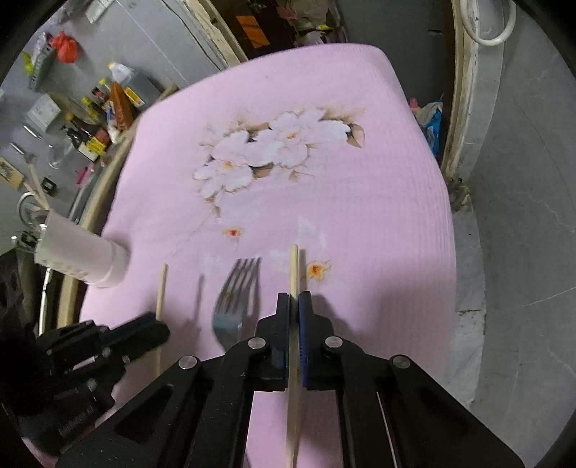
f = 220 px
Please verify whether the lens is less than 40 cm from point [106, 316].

yes

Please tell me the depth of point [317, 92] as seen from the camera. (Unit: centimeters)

21.3 cm

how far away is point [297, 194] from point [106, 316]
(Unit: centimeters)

29.5 cm

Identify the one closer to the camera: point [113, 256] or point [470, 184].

point [113, 256]

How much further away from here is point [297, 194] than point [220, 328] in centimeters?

3.4 cm

